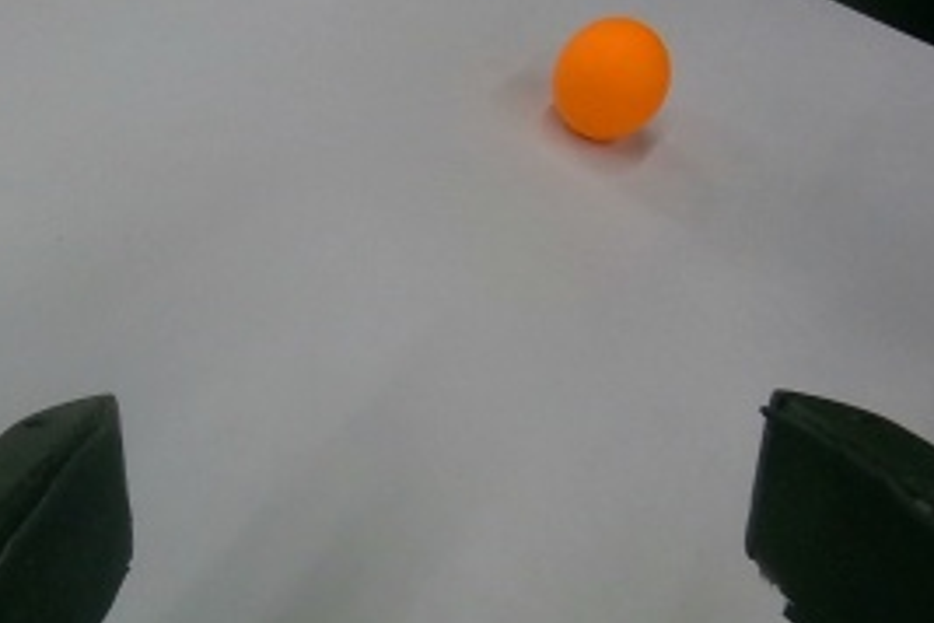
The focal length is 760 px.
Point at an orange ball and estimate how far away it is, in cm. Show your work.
Pixel: (613, 78)
Edge pixels: (569, 39), (650, 121)
Apparent span = sqrt((650 - 569)^2 + (121 - 39)^2) = 115 px
Real span: about 4.0 cm
Depth = focal length * real span / apparent span = 760 * 4.0 / 115 = 26.4 cm
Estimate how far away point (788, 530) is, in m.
0.076
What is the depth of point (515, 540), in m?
0.182
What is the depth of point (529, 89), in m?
0.289
